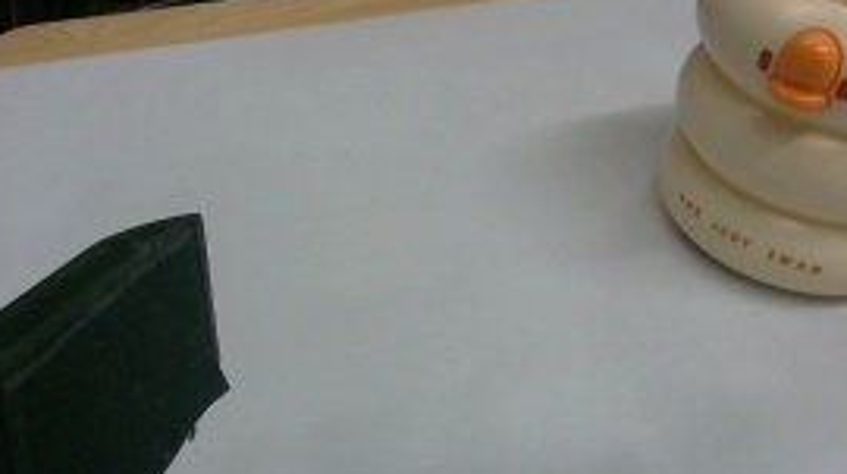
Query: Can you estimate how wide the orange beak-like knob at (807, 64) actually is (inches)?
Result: 0.6 in
